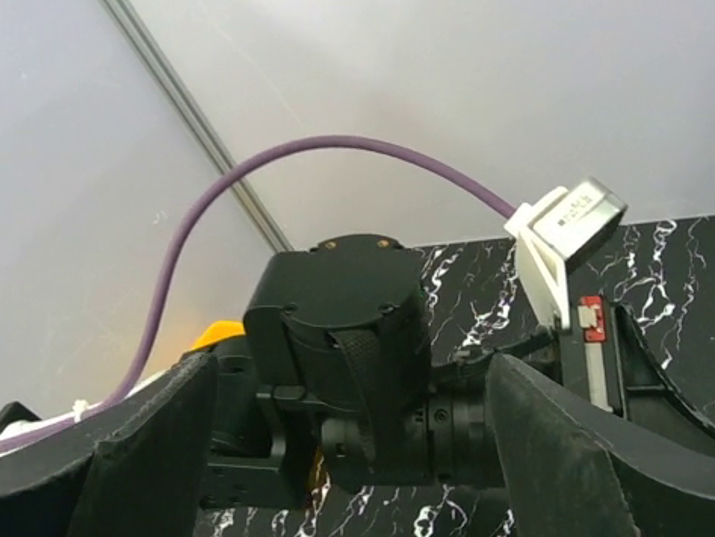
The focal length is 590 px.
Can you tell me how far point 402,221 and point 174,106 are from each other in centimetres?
47.7

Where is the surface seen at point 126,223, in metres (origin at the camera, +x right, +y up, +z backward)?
(-0.403, 0.079, -1.033)

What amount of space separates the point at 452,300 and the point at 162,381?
0.844m

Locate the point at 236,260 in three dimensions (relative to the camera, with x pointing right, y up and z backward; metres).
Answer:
(-0.247, 0.015, -1.214)

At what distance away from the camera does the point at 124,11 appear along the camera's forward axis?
40.53 inches

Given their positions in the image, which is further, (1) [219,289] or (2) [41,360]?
(1) [219,289]

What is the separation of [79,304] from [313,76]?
1.745ft

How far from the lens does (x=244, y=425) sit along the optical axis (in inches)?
10.26

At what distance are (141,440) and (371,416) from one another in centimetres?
14.3

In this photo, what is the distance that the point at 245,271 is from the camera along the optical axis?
4.035ft

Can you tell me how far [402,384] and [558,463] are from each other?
0.130 metres

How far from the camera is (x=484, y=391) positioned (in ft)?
0.819

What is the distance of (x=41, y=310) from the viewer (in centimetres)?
91.8

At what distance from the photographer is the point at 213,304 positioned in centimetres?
116.6

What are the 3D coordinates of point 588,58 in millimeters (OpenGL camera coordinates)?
(292, 265, -752)

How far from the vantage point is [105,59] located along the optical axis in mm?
1019

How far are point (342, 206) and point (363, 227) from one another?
0.059 metres

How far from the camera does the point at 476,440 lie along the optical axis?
0.241 meters

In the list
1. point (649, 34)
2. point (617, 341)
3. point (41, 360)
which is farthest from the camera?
point (41, 360)

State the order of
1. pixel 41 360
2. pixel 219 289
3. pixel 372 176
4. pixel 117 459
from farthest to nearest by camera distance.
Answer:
pixel 219 289
pixel 372 176
pixel 41 360
pixel 117 459

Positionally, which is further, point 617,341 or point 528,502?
point 617,341

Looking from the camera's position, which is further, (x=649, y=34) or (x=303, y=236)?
(x=303, y=236)

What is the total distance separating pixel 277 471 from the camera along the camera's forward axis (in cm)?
24.9
